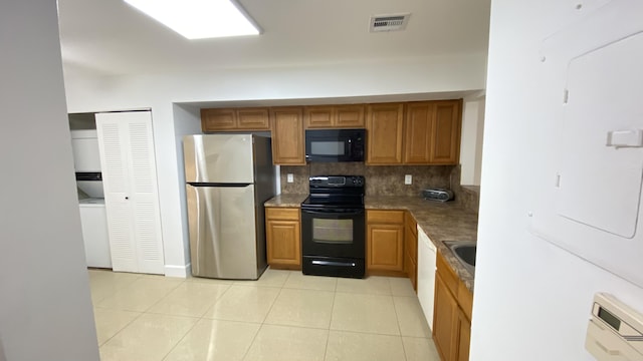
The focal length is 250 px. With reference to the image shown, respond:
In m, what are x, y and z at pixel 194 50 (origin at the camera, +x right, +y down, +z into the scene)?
(-1.15, -1.18, 2.30)

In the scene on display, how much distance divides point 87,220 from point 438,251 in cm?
417

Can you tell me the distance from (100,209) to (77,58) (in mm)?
1835

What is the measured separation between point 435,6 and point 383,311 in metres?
2.51

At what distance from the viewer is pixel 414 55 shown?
98.7 inches

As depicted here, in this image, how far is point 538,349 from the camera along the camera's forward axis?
579 mm

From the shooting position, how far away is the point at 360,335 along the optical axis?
6.98ft

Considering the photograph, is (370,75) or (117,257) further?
(117,257)

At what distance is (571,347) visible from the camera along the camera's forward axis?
49 centimetres

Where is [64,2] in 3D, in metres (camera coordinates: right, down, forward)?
(-1.56, -1.08, 1.54)

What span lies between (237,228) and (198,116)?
5.23 ft

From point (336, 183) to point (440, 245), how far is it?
1.90m

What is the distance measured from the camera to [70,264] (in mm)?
779

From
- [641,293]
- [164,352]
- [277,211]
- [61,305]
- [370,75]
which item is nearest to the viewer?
[641,293]

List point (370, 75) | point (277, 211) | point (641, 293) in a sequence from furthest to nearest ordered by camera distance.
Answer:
point (277, 211) > point (370, 75) > point (641, 293)

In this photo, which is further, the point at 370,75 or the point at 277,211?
the point at 277,211

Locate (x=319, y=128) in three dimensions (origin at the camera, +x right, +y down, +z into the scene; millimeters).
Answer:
(-19, -649, 3174)

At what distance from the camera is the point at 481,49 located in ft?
7.73

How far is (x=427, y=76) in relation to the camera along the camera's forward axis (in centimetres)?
256

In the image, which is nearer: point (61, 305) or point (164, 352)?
point (61, 305)

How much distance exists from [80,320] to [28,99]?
68 cm

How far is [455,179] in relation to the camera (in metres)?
3.11

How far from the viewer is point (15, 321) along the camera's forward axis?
2.10ft
